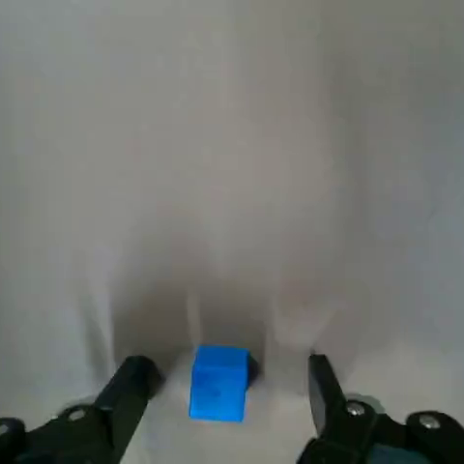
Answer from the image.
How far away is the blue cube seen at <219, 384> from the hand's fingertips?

2.5 centimetres.

